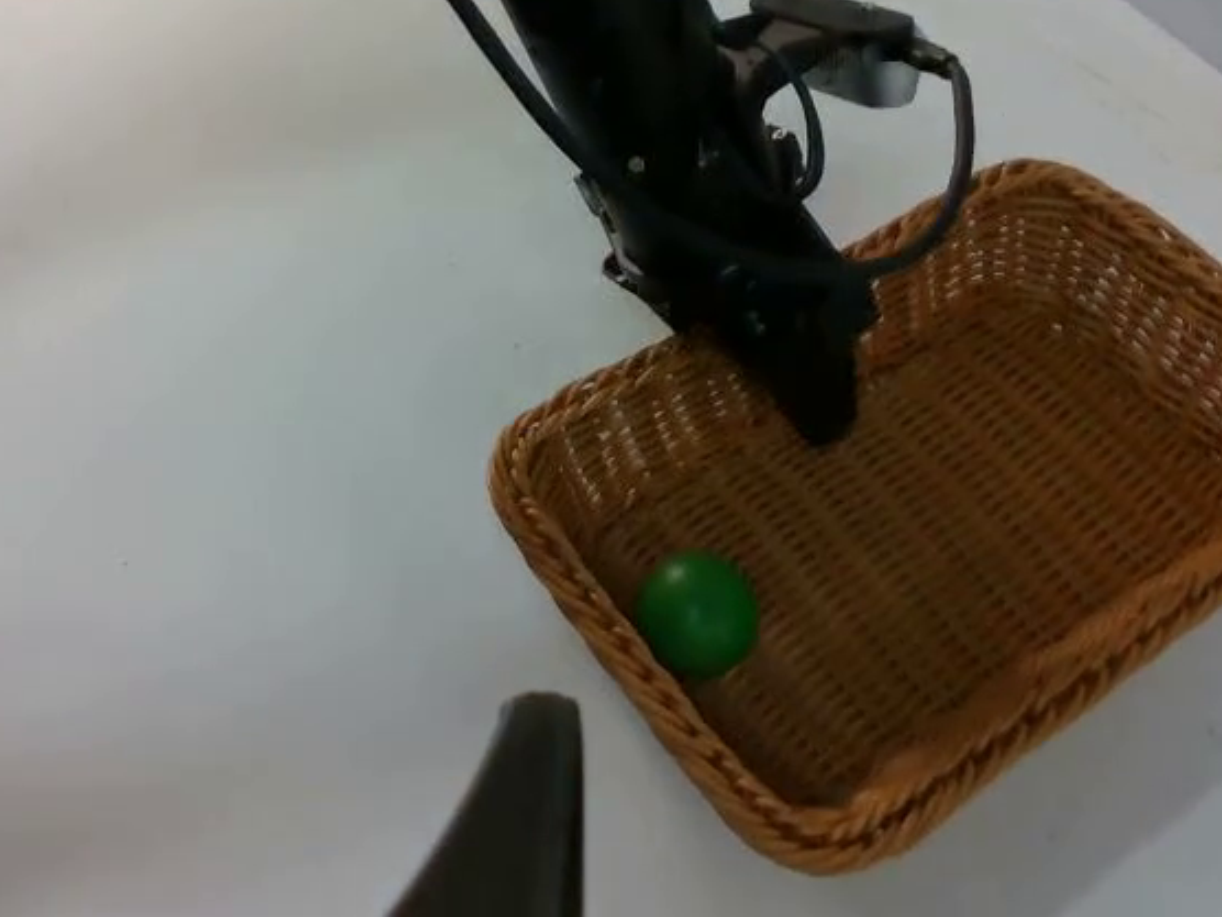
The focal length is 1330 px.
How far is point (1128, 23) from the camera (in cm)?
71.2
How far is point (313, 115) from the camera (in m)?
0.658
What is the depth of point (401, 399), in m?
0.566
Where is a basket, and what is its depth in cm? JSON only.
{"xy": [1078, 522], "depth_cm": 53.0}
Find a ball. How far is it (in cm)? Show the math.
Pixel: (693, 616)
Edge pixels: (664, 561), (734, 667)
Size in the image = √((734 − 664)² + (667 − 561)²) = 127 px
Real size ≈ 4.4 cm
Depth = focal length × real size ÷ size in the image = 1330 × 4.4 ÷ 127 = 46.1 cm
